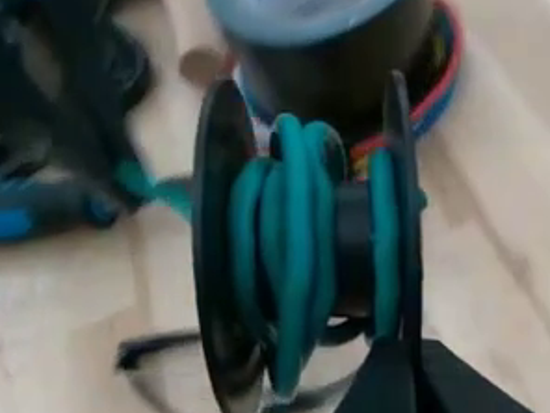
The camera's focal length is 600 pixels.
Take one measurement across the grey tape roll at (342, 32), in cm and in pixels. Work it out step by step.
Actual size ≈ 9.6 cm
Opposite edges: (223, 34), (428, 34)
Size in the image = 428 − 223 = 205 px
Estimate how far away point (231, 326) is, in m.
0.114
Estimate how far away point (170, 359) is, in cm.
28.6
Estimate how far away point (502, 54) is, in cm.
32.2
